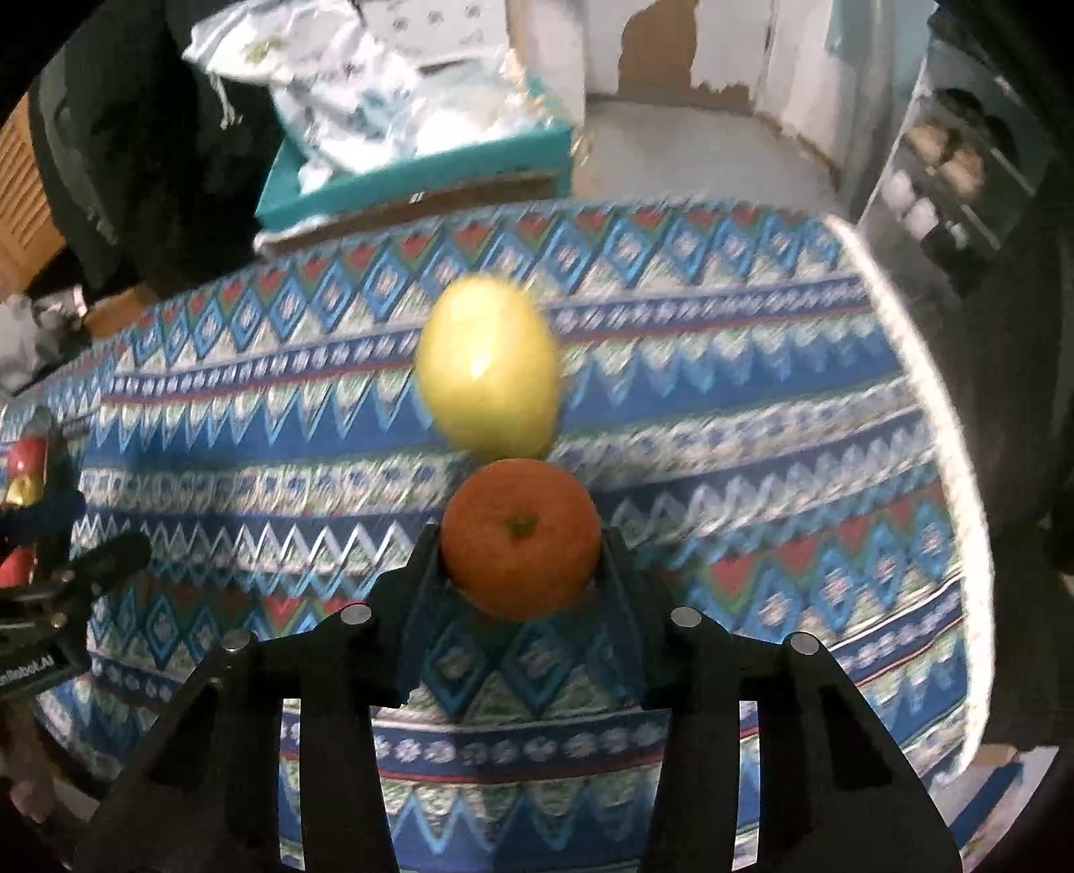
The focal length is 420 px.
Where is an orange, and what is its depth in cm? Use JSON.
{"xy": [520, 528], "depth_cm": 9.7}
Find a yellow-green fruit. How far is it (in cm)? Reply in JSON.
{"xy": [486, 368], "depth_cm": 15.1}
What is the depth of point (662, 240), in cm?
22.1
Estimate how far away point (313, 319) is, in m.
0.229
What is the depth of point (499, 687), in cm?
15.1
